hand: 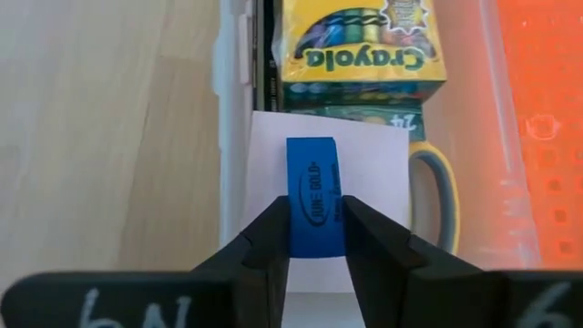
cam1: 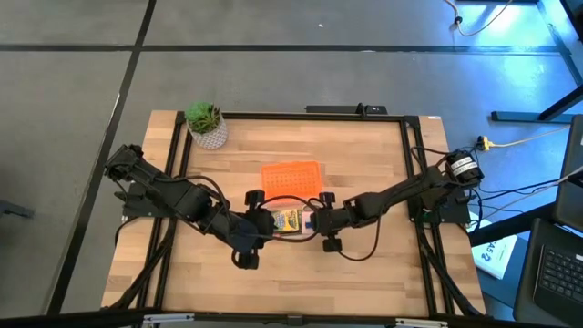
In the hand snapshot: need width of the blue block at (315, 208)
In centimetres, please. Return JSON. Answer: {"result_cm": 1.9}
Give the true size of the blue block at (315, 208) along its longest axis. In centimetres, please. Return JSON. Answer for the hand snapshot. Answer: {"result_cm": 4.6}
